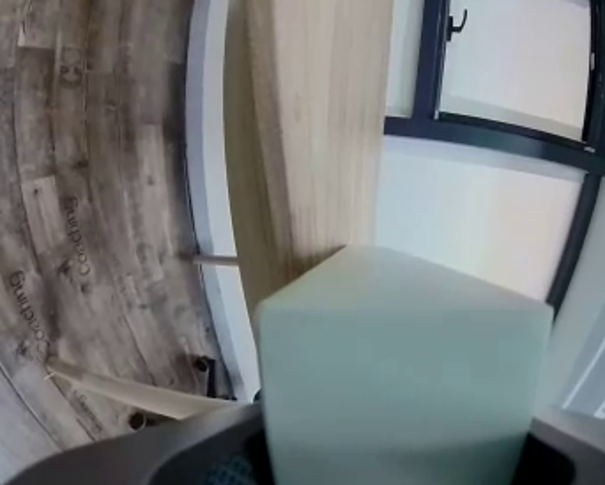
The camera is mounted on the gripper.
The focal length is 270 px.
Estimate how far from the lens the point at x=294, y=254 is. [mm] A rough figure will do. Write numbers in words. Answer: one hundred seventy-eight millimetres
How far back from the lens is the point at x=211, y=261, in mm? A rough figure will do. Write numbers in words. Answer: one thousand one hundred twenty-two millimetres
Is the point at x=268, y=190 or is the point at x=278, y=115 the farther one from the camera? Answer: the point at x=268, y=190
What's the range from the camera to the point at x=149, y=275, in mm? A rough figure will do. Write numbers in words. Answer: nine hundred twenty-four millimetres
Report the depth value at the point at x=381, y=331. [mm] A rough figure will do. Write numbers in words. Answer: sixty-three millimetres
